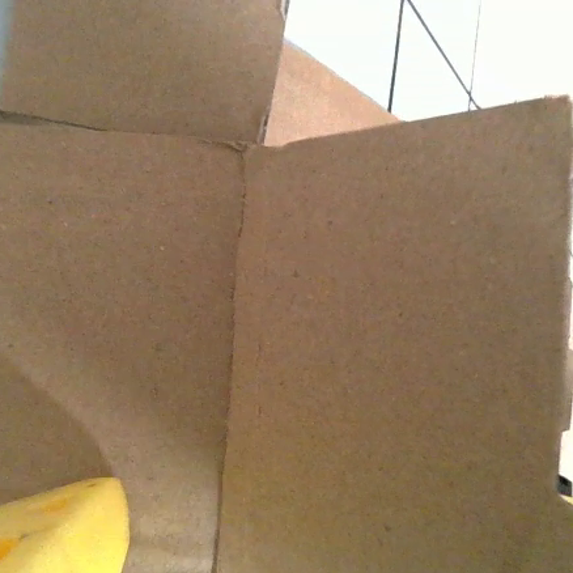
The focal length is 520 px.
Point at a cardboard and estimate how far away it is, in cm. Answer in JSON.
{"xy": [402, 301], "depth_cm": 7.9}
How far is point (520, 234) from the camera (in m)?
0.07
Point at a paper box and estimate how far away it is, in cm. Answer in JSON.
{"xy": [302, 339], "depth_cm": 8.9}
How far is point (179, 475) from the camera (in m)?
0.10
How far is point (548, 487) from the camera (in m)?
0.07
